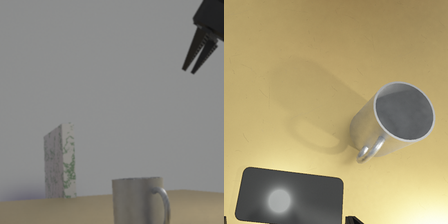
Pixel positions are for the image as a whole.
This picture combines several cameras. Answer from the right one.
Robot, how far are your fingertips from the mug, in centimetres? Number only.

33.8

